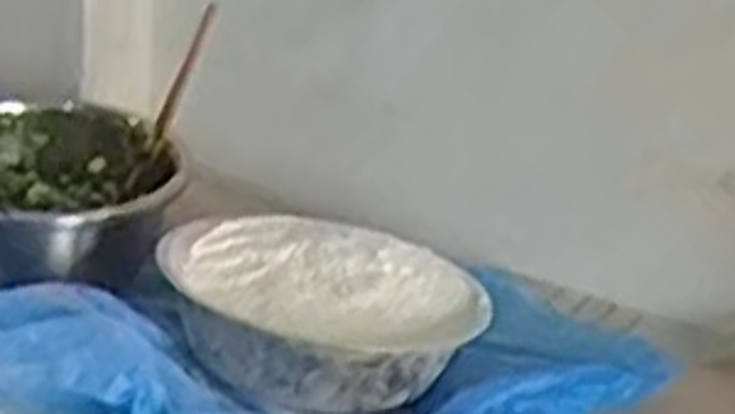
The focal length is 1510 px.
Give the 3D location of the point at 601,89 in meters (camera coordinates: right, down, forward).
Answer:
(0.195, -0.098, 1.281)

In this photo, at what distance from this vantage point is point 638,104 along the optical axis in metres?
1.27

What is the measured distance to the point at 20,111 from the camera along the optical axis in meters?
1.29

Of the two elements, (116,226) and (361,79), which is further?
(361,79)

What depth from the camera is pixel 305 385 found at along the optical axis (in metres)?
1.04

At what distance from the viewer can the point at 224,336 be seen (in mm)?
1061

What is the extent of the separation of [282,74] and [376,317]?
0.28 meters

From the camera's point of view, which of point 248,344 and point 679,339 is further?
point 679,339

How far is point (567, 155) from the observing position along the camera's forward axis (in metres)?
1.30

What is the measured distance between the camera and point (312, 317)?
113.5 cm

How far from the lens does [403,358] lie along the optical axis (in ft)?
3.46

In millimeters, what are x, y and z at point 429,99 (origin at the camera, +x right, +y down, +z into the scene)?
(54, -93, 1318)

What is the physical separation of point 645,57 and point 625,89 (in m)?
0.03

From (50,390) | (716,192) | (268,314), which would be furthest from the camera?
(716,192)

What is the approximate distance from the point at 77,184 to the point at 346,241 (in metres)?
0.26

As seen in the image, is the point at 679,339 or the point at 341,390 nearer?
the point at 341,390

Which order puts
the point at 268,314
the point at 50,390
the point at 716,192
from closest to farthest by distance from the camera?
the point at 50,390 → the point at 268,314 → the point at 716,192

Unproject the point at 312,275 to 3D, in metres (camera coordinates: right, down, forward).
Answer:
(-0.042, 0.052, 1.148)

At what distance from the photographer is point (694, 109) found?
4.127ft

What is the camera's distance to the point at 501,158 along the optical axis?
131.7cm

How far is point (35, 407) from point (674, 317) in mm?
564

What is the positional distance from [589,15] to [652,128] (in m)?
0.11

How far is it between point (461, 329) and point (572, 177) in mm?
255
